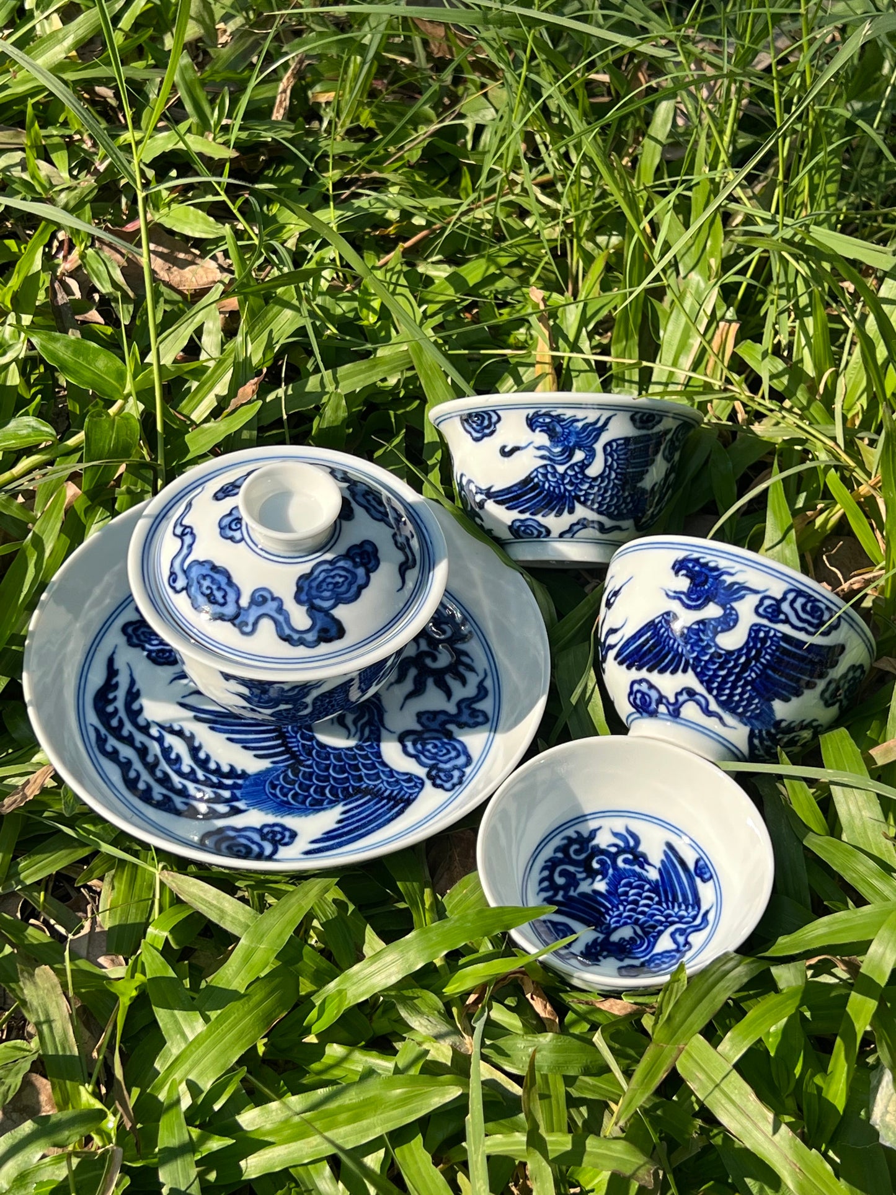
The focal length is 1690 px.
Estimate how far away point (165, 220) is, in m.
0.586
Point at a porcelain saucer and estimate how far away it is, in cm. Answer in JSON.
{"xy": [271, 765], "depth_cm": 47.7}
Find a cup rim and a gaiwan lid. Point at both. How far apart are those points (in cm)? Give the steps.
Cup rim: at (595, 750), depth ~ 48.7 cm
Gaiwan lid: at (288, 564), depth ~ 43.0 cm
Gap across the image ~ 9.8 cm
Depth gap = 48.7 - 43.0 = 5.7 cm
Distance = sqrt(gap across the image**2 + depth gap**2) = sqrt(9.8**2 + 5.7**2) = 11.3 cm
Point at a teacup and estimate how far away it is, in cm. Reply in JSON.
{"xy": [627, 859], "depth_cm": 48.9}
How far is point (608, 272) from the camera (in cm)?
59.3
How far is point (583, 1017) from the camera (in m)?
0.457
